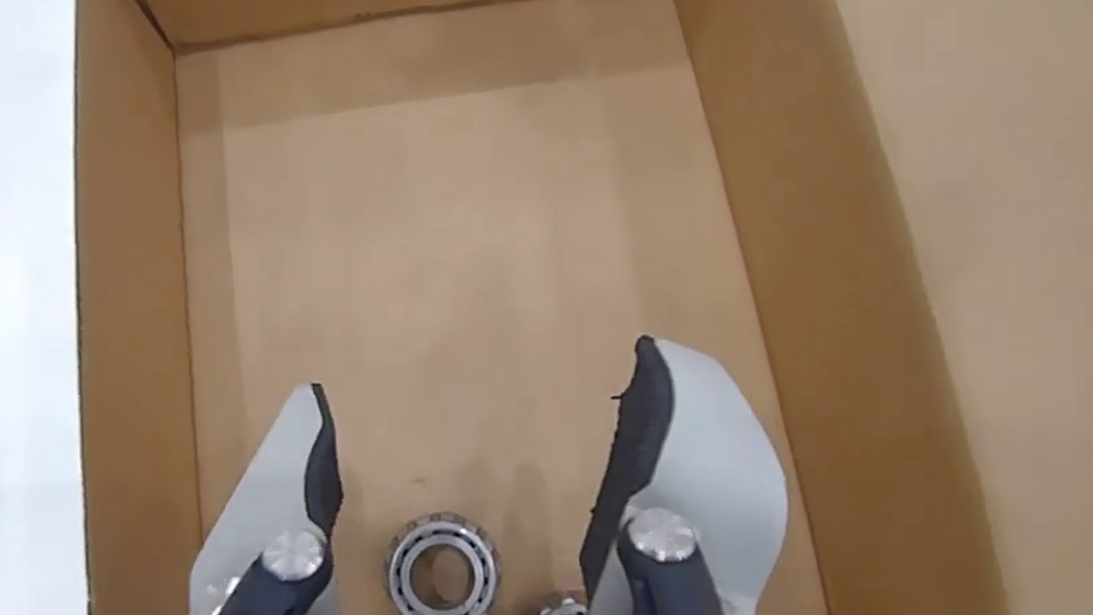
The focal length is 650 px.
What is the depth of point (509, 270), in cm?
22.6
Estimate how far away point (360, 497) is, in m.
0.21
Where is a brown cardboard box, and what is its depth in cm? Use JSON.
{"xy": [947, 118], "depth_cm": 16.0}
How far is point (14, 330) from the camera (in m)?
0.23
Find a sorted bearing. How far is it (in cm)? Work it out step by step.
Pixel: (446, 571)
Edges: (387, 574), (498, 574)
Apparent size = 498 - 387 = 111 px
Real size ≈ 3.4 cm
Distance = focal length × real size / apparent size = 650 × 3.4 / 111 = 19.9 cm
